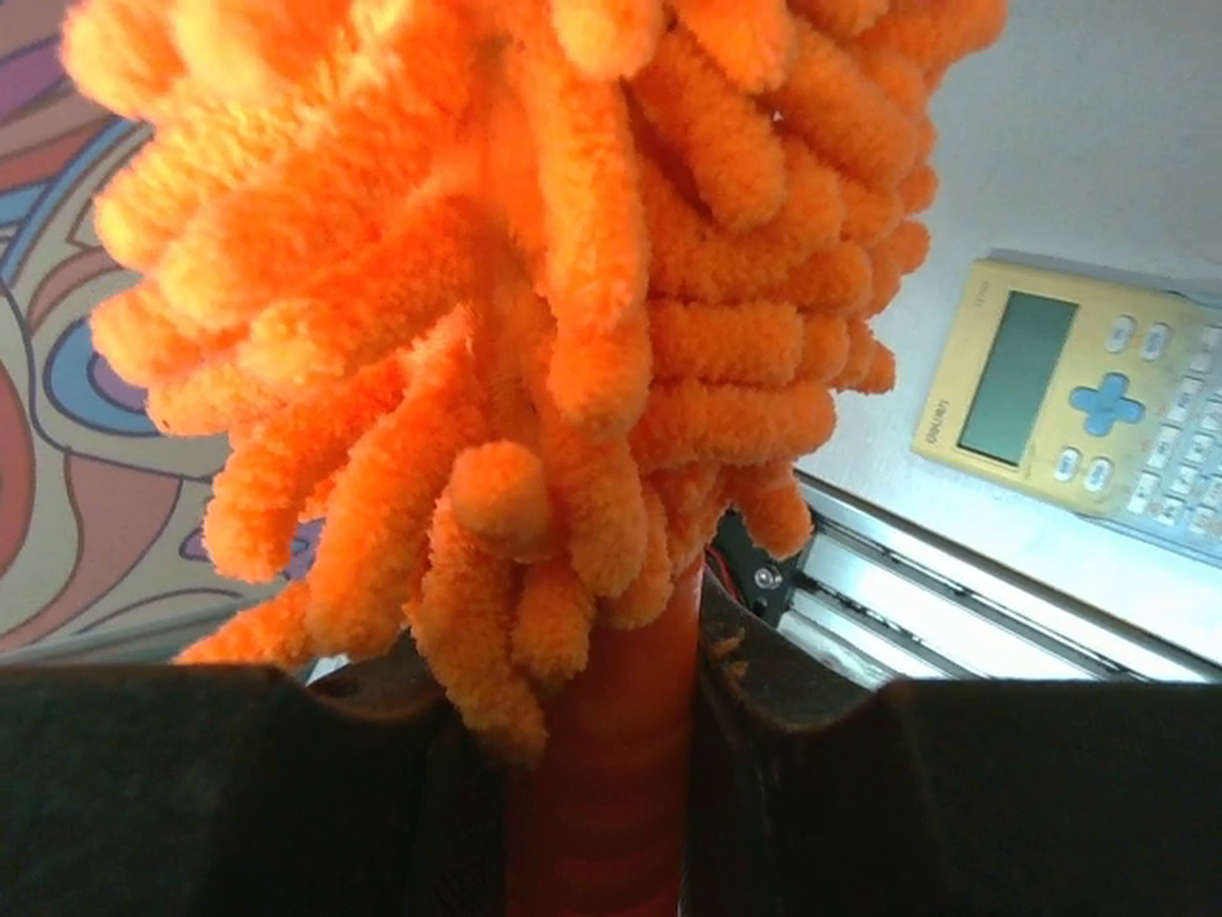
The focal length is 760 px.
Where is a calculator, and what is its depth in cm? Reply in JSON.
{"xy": [1075, 396], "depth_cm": 25.8}
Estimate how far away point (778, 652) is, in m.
0.090
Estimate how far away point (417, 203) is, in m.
0.065
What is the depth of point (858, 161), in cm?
7.6
